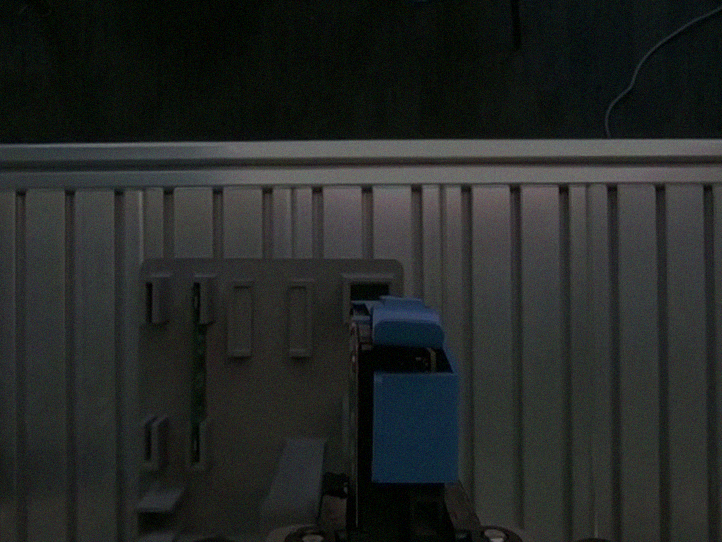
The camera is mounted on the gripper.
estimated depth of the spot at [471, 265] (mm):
437
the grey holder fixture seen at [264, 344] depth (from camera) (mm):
425
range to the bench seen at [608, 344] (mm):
439
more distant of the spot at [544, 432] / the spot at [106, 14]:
spot at [106, 14]
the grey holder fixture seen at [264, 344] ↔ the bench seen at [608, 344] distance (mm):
274
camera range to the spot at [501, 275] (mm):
438
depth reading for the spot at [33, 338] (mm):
430
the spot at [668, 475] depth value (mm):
439
